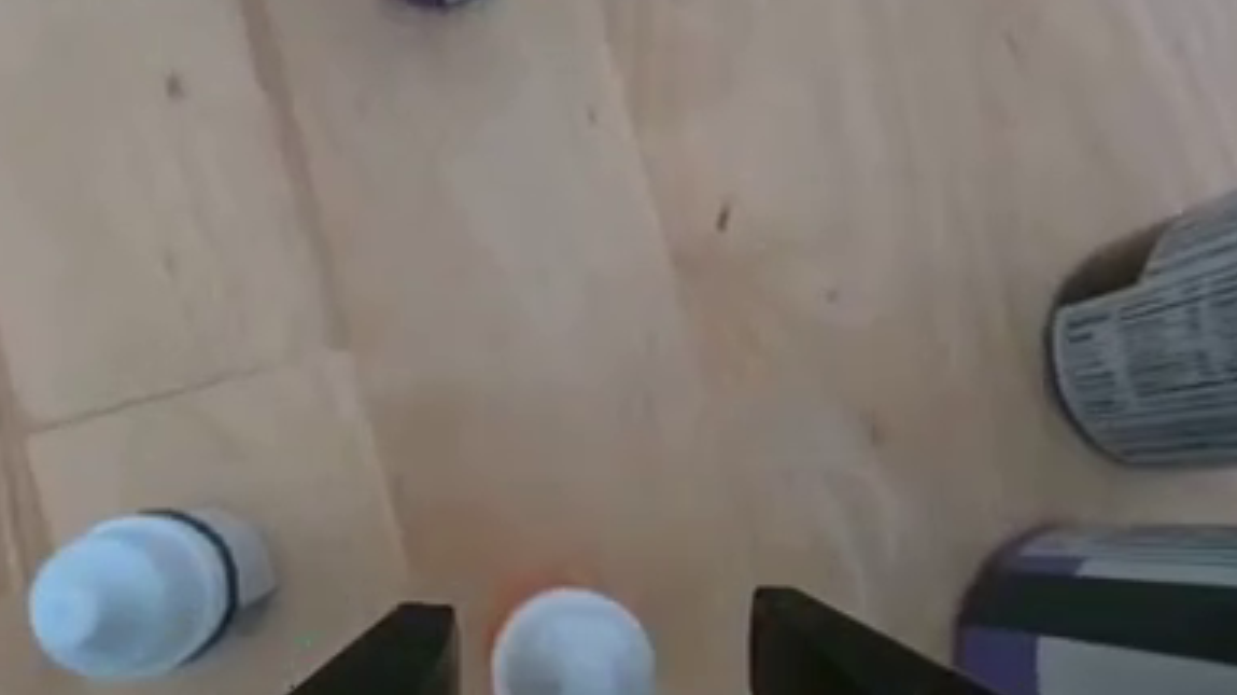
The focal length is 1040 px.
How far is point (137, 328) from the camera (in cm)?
14.9
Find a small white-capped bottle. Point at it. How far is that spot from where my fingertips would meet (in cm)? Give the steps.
Where the fingertips would meet: at (607, 621), depth ≈ 10.9 cm
Small white-capped bottle: at (146, 586), depth ≈ 10.6 cm
Ahead = object depth − fingertip depth = 10.6 − 10.9 = -0.3 cm
Right of the fingertips ≈ -4.7 cm
Down from the fingertips ≈ -0.4 cm
Straight-line distance = √(ahead² + right² + down²) = √((-0.3)² + (-4.7)² + (-0.4)²) = 4.7 cm
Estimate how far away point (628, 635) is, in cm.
10.8
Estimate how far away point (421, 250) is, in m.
0.150
